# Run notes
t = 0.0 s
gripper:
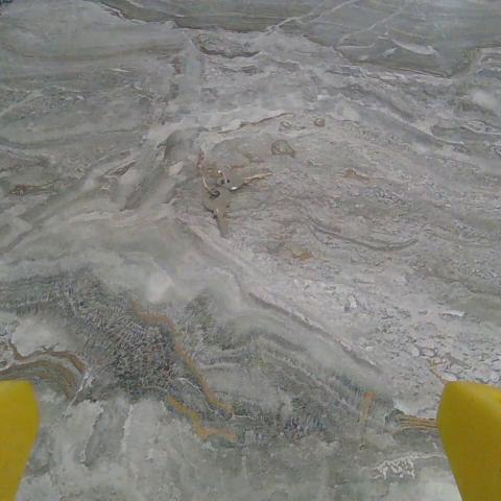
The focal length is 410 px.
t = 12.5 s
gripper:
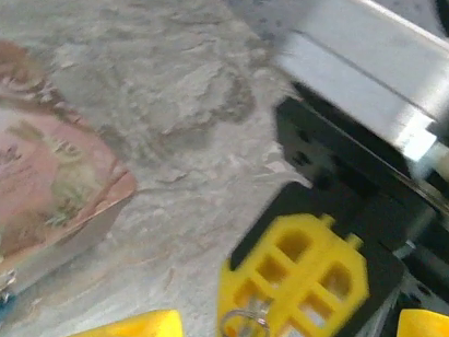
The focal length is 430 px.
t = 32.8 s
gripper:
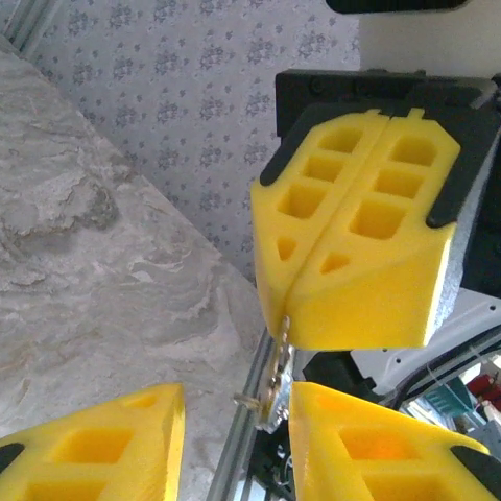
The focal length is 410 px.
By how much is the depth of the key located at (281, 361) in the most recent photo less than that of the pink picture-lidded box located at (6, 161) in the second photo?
214 mm
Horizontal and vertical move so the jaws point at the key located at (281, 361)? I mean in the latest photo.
Right: 10 mm, up: 10 mm
